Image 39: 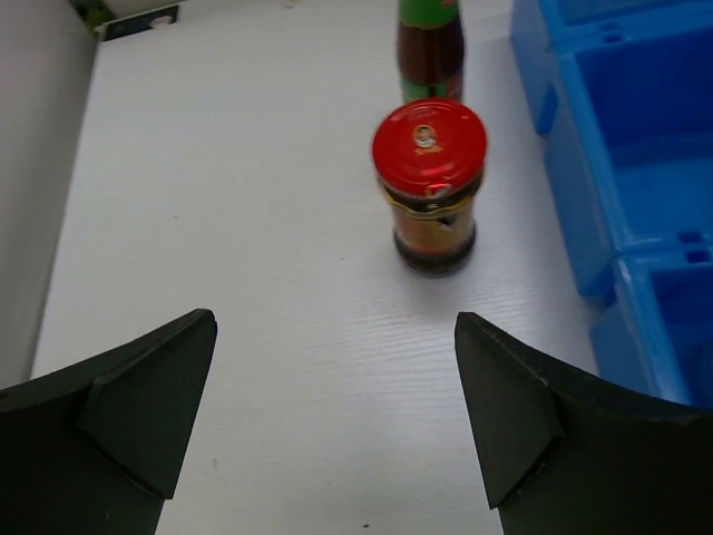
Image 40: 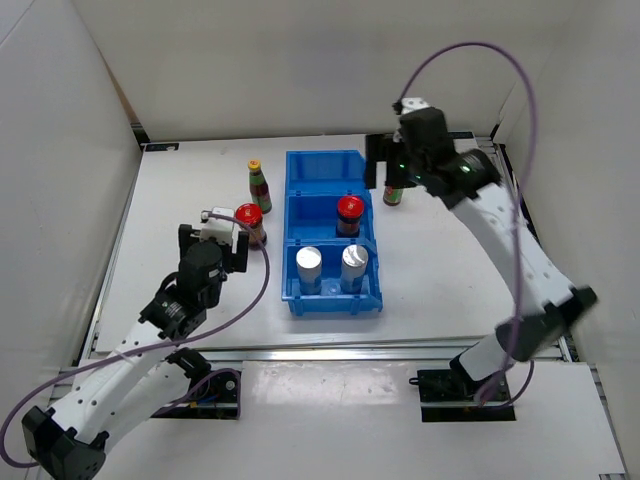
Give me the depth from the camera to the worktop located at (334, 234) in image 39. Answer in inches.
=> about 15.5 in
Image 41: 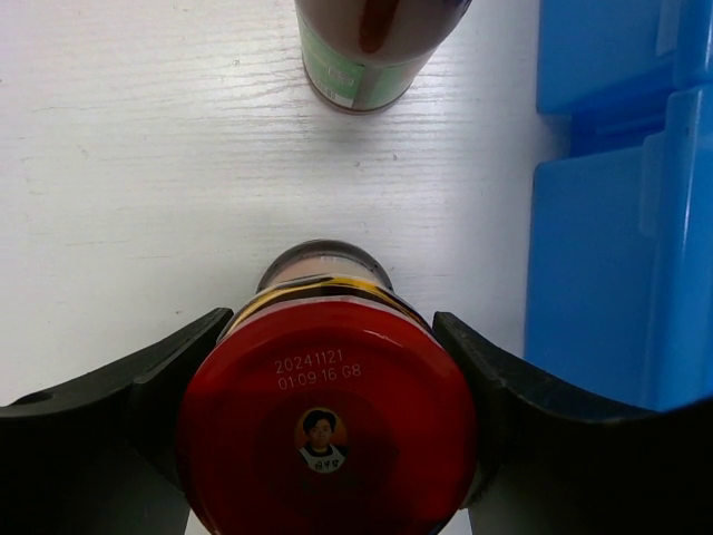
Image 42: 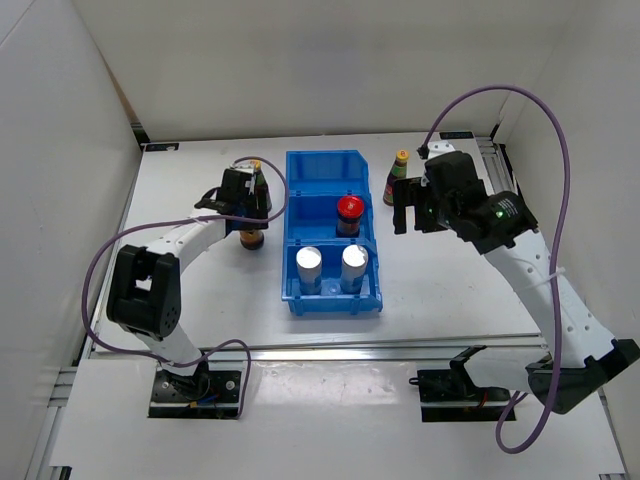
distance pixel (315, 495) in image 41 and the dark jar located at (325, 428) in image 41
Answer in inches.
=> about 0.6 in
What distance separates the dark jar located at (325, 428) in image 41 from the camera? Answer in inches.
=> about 3.5 in
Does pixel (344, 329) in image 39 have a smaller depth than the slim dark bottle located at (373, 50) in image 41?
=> no
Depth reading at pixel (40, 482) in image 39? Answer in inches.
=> about 2.7 in
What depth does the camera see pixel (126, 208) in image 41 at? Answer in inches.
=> about 8.4 in
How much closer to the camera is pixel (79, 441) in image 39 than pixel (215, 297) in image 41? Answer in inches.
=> 5.7 in
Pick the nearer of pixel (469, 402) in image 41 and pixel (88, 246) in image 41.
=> pixel (469, 402) in image 41
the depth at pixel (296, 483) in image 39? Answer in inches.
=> about 12.7 in
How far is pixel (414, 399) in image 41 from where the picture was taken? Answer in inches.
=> about 3.5 in
